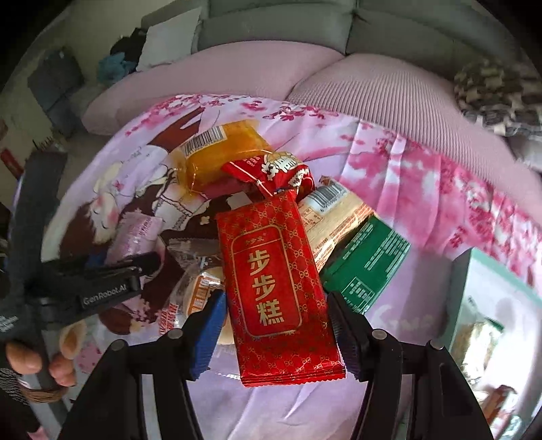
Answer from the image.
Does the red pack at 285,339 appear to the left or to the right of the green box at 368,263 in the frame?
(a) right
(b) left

(b)

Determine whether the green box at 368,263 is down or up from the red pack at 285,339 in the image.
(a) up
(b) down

(a)

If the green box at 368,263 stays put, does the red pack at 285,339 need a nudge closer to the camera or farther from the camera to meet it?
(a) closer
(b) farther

(b)

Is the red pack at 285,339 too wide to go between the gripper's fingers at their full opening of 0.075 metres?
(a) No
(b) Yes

(a)

